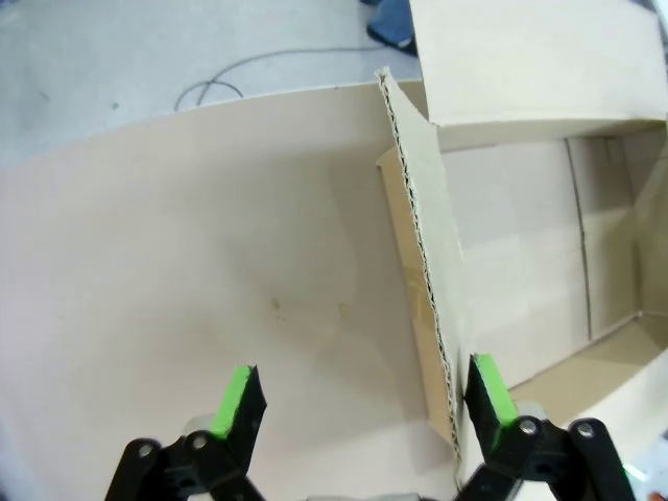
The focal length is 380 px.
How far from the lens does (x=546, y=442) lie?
8.9cm

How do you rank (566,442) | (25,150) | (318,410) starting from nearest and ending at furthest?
(566,442) < (318,410) < (25,150)

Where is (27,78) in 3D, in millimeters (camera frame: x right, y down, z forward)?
(-1179, -681, 992)

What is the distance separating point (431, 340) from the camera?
307 millimetres

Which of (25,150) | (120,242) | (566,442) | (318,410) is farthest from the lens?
(25,150)

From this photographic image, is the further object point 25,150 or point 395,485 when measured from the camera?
point 25,150

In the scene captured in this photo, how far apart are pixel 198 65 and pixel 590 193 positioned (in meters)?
1.24

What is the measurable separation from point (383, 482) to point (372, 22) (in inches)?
55.93

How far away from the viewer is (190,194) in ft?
0.94

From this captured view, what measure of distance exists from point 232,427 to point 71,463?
0.32 m

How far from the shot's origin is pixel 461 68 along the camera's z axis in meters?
0.21

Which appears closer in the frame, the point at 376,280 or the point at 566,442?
the point at 566,442

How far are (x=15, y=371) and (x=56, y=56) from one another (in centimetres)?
137.7

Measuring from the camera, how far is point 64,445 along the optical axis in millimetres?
264

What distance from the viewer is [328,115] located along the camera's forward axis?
307mm

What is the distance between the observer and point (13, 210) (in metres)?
0.25

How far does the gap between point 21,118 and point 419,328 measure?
5.038 feet

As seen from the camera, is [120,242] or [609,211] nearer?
[120,242]

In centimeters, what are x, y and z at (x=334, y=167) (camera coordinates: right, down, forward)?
(0.0, -7.4, 31.0)

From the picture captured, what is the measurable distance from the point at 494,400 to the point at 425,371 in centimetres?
22.8

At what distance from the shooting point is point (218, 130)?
0.29m

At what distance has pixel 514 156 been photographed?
1.116 feet

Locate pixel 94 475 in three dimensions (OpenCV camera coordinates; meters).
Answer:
(-0.232, 0.212, 0.270)
